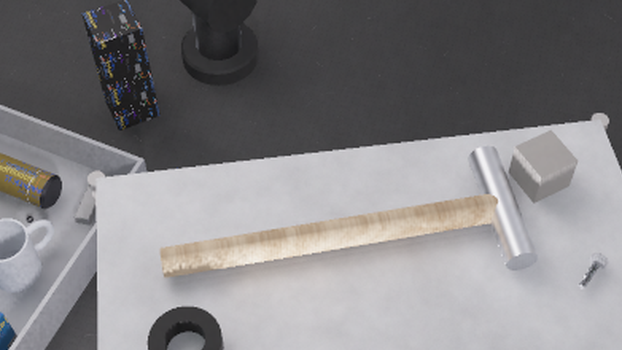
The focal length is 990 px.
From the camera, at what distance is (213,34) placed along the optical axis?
1544 mm

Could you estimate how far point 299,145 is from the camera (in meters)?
1.537

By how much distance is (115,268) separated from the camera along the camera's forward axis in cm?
82.4

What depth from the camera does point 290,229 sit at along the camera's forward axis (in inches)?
32.10

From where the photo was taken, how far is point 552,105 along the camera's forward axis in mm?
1580
